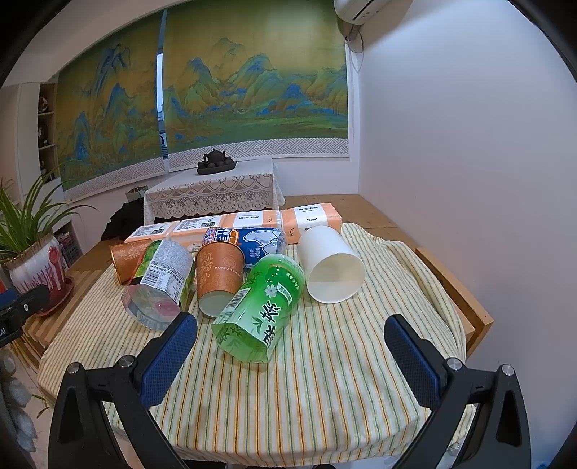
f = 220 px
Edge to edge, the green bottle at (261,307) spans 5.8 cm.
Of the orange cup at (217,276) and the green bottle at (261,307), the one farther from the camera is the orange cup.
